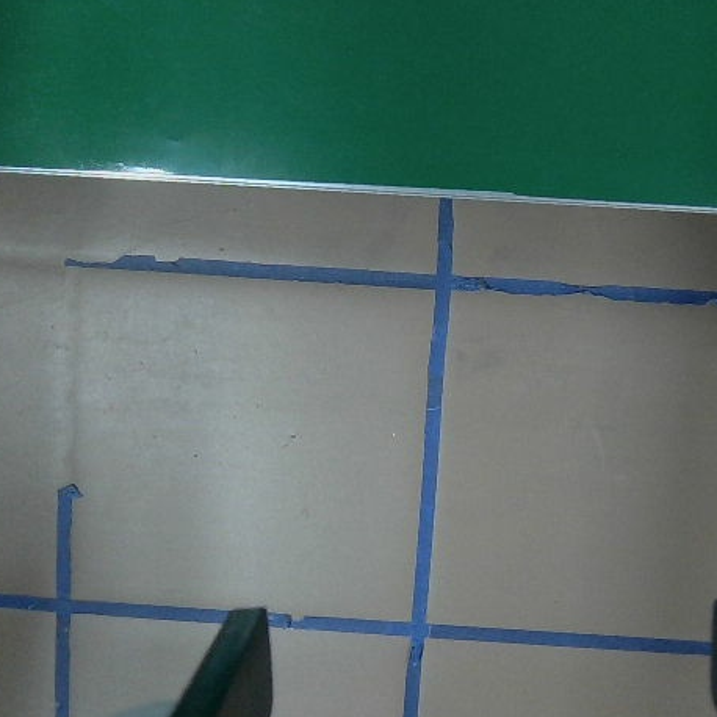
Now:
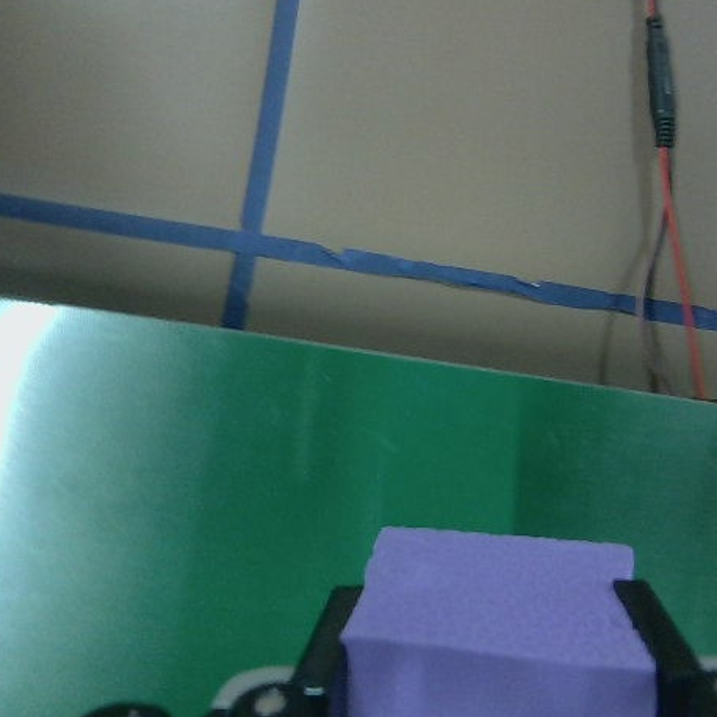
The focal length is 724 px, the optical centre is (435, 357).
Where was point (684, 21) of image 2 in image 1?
out of view
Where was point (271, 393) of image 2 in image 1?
out of view
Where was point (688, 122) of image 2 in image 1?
out of view
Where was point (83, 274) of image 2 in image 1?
out of view
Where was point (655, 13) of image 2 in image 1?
out of view
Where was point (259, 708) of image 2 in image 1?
on the gripper
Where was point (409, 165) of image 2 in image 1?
out of view
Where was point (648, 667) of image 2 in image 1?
on the gripper
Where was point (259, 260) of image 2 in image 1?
out of view
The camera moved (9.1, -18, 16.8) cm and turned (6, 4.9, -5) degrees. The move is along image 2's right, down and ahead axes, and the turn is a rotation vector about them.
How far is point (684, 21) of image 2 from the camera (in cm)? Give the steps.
Match in image 1: out of view, so can't triangulate
Estimated depth ≈ 34.5 cm
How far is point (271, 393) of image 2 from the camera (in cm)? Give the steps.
Match in image 1: out of view, so can't triangulate
Estimated depth ≈ 25.1 cm
